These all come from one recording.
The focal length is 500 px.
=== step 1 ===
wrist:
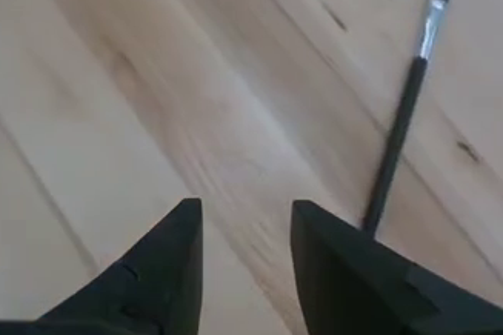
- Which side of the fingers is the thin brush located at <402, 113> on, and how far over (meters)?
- 0.072 meters to the right
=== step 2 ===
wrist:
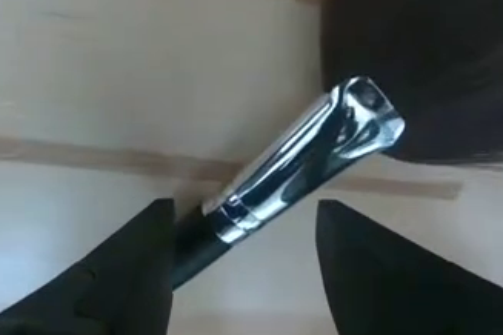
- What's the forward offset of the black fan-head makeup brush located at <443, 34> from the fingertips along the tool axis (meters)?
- 0.007 meters
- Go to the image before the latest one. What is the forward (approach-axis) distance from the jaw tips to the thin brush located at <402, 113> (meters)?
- 0.097 meters
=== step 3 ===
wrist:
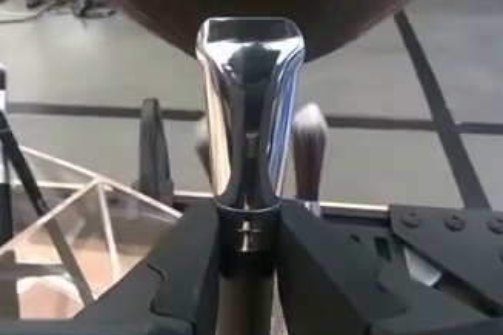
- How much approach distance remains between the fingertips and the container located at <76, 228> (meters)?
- 0.067 meters
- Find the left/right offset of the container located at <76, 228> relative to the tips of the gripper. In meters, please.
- 0.057 meters to the left
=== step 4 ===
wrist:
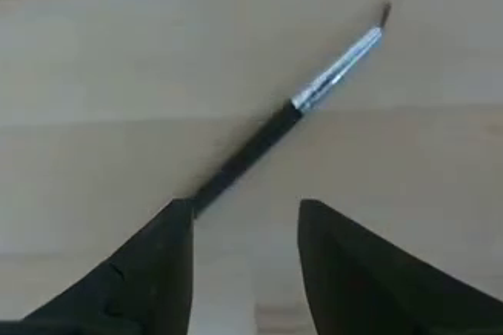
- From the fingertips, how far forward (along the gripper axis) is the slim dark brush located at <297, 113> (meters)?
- 0.040 meters
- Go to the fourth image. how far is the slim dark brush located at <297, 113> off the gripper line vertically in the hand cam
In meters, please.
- 0.010 meters up
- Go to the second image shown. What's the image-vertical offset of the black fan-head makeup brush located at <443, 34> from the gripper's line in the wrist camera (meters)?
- 0.038 meters up
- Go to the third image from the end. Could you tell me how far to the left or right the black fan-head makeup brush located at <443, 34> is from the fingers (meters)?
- 0.040 meters to the right
